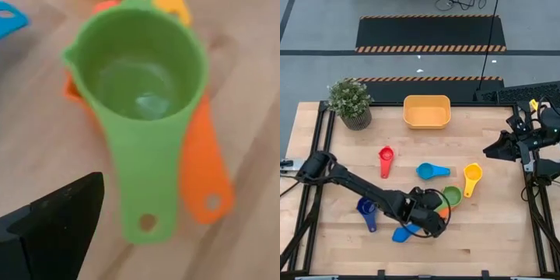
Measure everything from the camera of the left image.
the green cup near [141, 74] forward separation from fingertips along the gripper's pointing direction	10.2 cm.
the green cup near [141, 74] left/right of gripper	Left.
